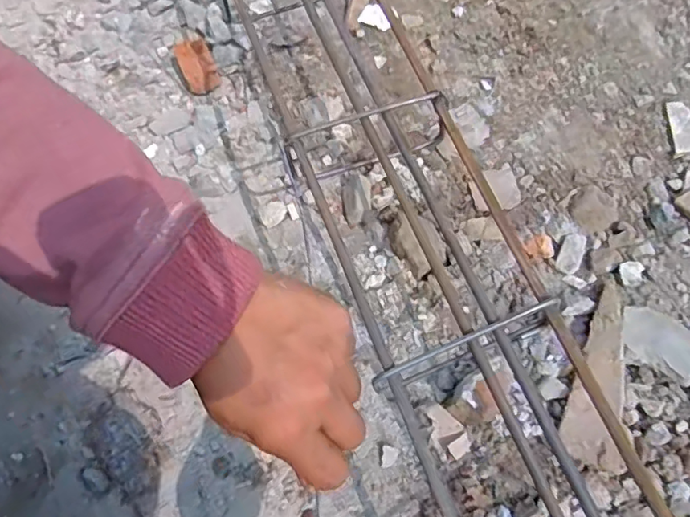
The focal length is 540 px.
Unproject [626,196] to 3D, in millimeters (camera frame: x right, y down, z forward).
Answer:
(322, -71, 615)

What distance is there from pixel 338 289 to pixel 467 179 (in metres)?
0.21

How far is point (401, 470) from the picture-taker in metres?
0.50

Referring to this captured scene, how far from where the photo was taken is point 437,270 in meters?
0.59

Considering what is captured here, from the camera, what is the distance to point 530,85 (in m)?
0.69

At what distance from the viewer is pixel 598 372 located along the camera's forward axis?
51.6cm

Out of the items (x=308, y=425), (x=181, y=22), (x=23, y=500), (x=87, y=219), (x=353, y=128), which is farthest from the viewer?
(x=181, y=22)

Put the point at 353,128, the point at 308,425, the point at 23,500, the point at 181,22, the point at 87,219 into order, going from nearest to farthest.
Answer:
1. the point at 87,219
2. the point at 308,425
3. the point at 23,500
4. the point at 353,128
5. the point at 181,22

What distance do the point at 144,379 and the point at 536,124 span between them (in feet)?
1.76

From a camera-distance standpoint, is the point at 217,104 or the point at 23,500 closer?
the point at 23,500

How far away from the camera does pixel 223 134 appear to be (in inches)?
27.03

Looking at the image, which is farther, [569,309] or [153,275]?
[569,309]

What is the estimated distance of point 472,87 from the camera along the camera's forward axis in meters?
0.70

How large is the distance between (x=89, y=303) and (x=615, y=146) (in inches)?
24.21

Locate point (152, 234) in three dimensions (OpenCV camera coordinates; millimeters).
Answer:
(-81, -10, 226)

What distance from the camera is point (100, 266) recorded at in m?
0.22

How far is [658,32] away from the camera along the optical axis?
712 mm

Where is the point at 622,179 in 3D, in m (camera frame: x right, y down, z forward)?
(0.322, -0.092, 0.623)

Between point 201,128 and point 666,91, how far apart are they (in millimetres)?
585

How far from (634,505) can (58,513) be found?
515mm

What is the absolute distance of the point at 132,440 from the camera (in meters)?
0.50

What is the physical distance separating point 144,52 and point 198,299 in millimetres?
621
